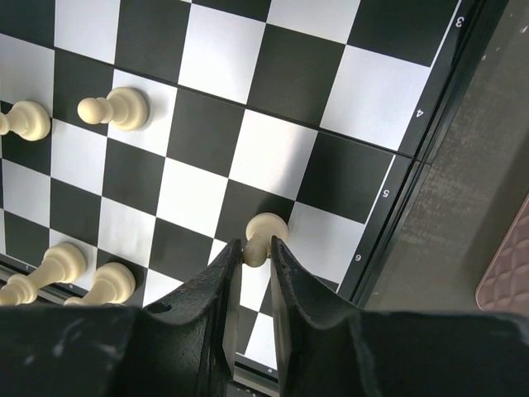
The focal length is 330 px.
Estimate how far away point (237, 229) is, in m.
0.171
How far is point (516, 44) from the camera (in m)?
0.138
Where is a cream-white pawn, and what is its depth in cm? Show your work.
Location: (26, 119)
Edges: (25, 101), (25, 139)
Apparent size = 139 - 101 = 38 px
Physical size ~ 2.0 cm
Distance from the camera = focal length * physical size / apparent size = 330 * 2.0 / 38 = 17.4 cm
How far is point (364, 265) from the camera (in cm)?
16.1
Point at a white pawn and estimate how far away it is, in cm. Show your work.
Location: (124, 107)
Edges: (78, 109), (146, 109)
Apparent size = 146 - 78 = 68 px
Physical size ~ 3.2 cm
Distance from the camera = focal length * physical size / apparent size = 330 * 3.2 / 68 = 15.5 cm
